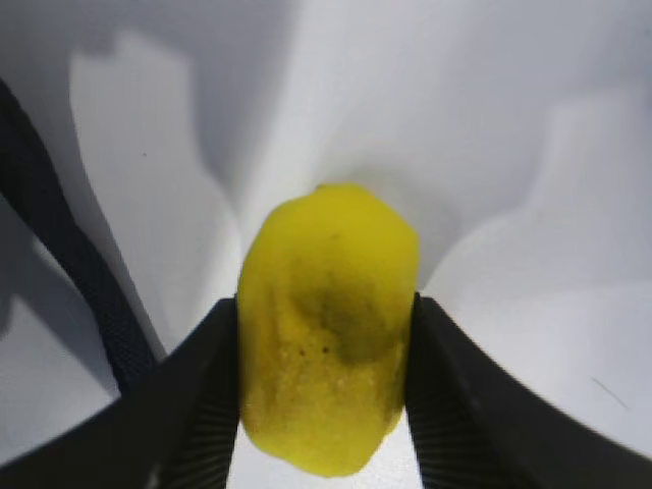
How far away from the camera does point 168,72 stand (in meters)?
0.130

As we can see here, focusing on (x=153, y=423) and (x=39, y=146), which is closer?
(x=153, y=423)

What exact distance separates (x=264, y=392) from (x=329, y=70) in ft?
0.254

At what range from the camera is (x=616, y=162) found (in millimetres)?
124

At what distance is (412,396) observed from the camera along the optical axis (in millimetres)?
109

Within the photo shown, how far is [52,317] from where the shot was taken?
15.5 cm

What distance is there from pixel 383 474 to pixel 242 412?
0.071 m

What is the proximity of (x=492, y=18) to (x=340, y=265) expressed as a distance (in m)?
0.070

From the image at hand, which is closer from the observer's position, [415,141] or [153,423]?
[153,423]

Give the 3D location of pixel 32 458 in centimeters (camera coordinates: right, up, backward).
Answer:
(-3.6, -2.9, -6.2)

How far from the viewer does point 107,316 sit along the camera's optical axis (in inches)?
5.67

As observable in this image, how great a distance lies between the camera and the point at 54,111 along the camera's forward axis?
0.136 metres

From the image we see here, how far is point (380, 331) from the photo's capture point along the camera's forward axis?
10.1 centimetres

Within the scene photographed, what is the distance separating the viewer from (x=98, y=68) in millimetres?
133

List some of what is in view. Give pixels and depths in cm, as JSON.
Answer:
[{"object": "lemon", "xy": [327, 327], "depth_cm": 10.0}]

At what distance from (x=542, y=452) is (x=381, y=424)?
0.047 metres

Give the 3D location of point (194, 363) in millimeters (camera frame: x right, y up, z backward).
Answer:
(-23, -24, -87)
